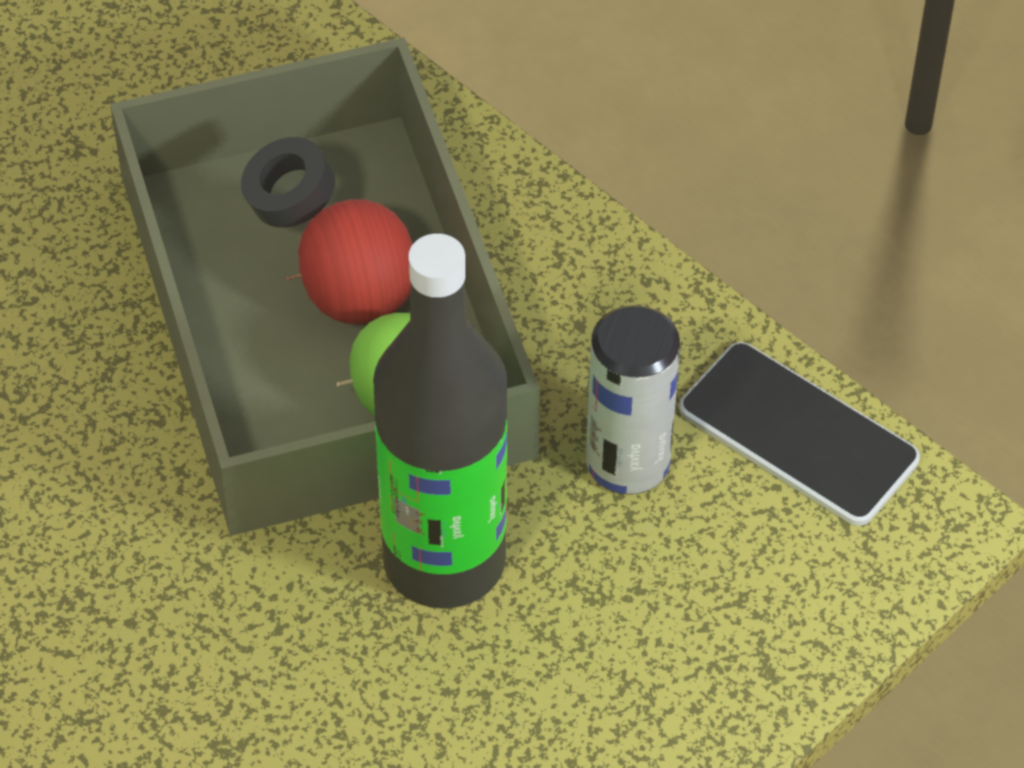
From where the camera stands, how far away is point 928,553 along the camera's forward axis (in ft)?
6.21

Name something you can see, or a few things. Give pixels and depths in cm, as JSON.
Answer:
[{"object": "can", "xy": [632, 398], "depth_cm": 182.7}, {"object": "bottle", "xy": [441, 441], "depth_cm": 172.1}]

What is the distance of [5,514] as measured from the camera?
1.91 metres

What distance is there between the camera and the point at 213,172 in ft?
6.76

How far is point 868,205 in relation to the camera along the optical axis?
9.883 feet

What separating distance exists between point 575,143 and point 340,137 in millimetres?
995

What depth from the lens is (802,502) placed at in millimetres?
1914

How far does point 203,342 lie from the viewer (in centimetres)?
197.9

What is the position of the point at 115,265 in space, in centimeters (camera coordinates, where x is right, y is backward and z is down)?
(-26.1, -201.9, -7.8)

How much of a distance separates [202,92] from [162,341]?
16.8 cm

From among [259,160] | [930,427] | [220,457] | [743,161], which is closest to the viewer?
[220,457]

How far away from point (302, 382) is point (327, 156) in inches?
7.39

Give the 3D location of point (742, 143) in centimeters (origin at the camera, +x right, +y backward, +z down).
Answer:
(23.0, -305.8, -24.0)

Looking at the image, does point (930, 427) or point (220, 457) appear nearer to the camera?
point (220, 457)

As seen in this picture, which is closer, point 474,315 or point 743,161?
point 474,315

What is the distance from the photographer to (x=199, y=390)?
1869 millimetres

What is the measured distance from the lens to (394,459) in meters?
1.75

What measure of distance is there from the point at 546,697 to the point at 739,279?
1180mm
